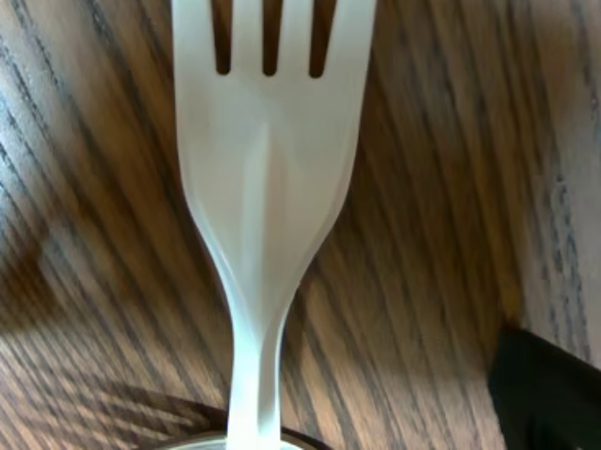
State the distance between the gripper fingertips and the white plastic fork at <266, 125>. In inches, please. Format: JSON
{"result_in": 1.6}

